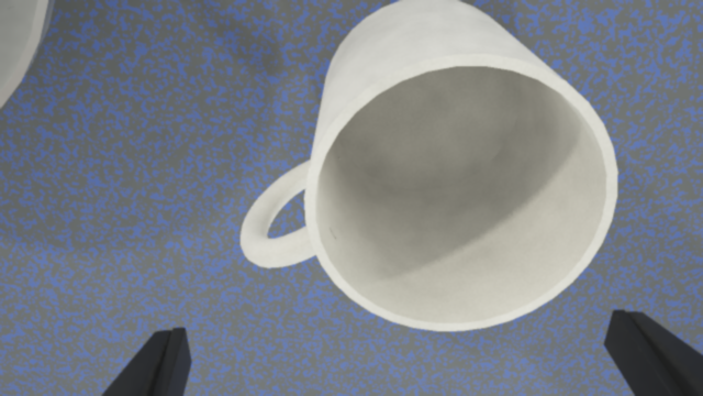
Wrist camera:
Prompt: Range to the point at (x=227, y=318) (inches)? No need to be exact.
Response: approx. 12 in

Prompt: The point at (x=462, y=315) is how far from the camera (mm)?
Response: approx. 188 mm

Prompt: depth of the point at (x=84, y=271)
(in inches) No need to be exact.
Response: approx. 12 in

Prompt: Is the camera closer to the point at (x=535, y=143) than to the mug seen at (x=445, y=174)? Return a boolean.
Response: true

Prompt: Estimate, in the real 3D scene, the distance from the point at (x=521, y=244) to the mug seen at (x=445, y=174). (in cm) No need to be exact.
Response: approx. 7 cm

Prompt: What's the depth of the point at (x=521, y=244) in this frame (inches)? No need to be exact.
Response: approx. 8 in

